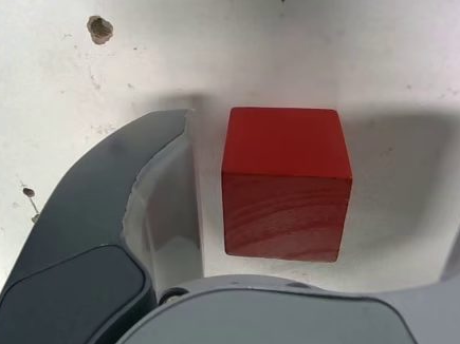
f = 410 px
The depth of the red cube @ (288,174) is 12.1 centimeters.
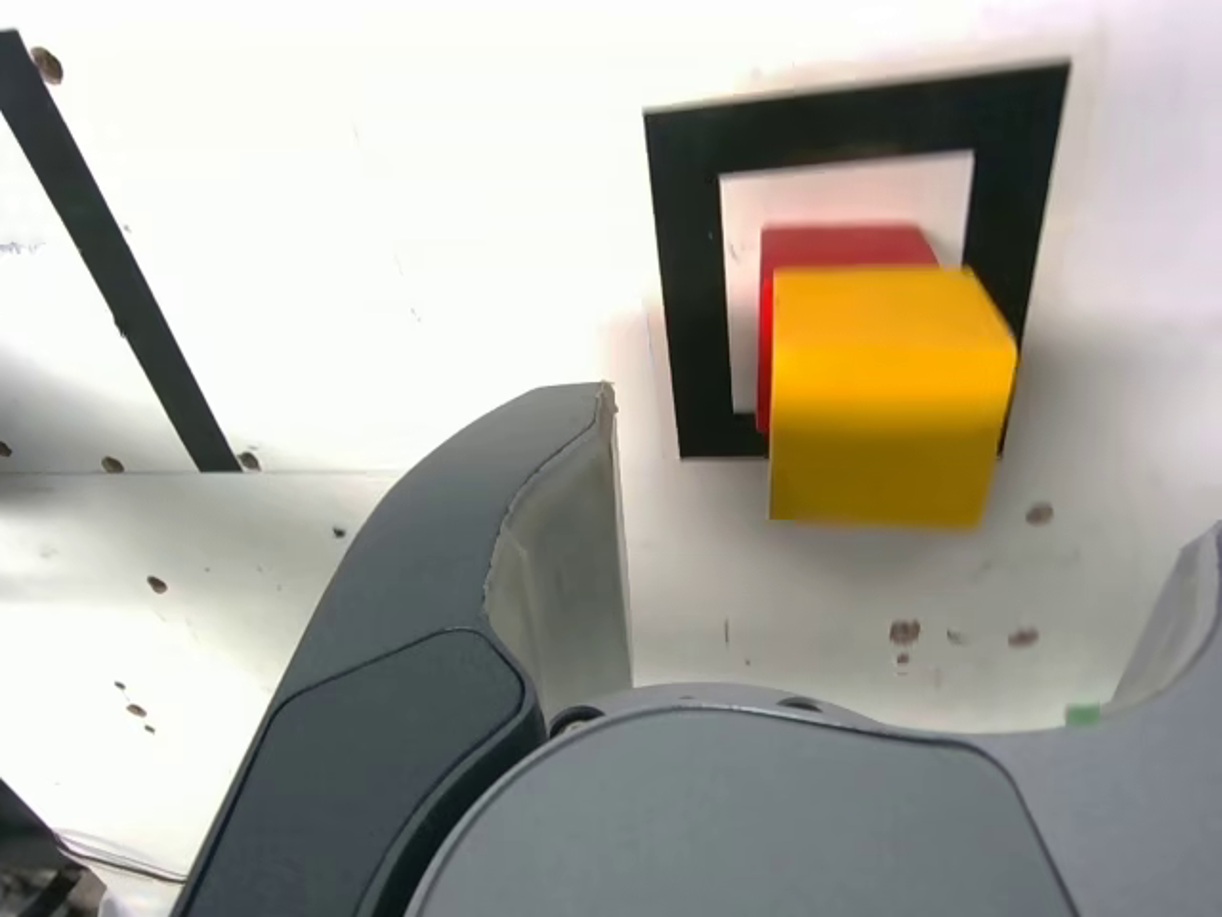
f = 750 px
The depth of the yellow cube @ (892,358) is 13.5 centimeters.
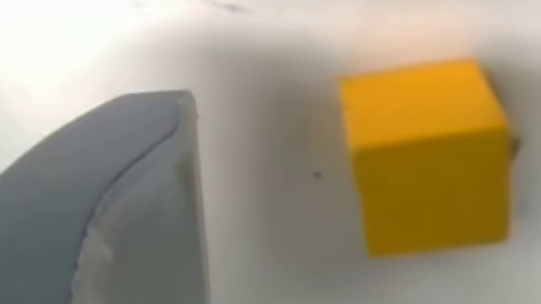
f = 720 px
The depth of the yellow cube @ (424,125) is 18.8 centimeters.
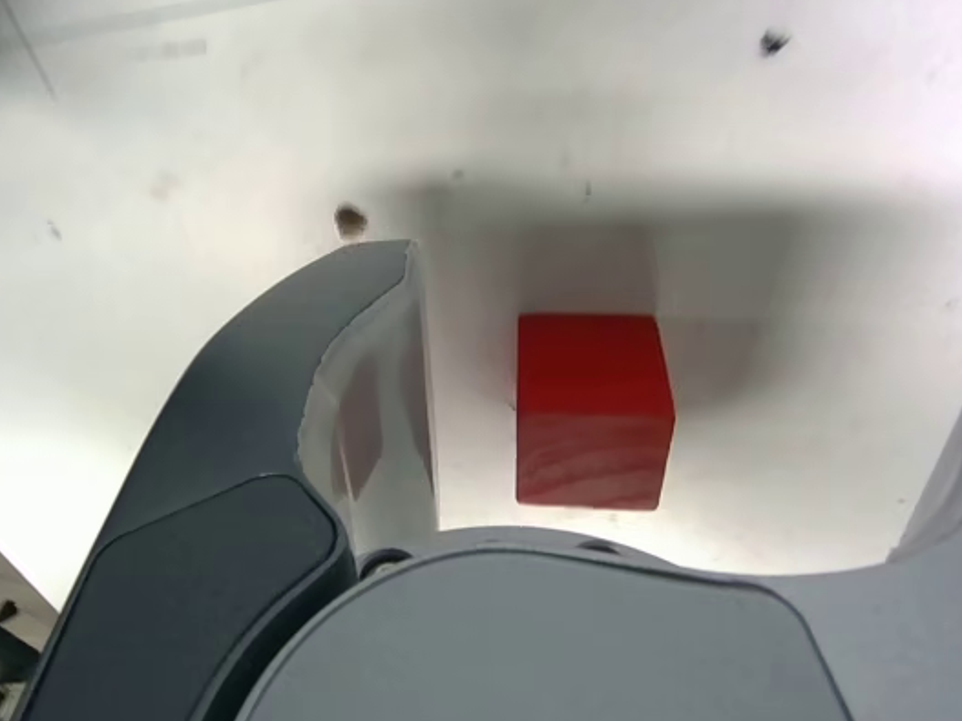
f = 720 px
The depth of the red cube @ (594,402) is 18.1 centimeters.
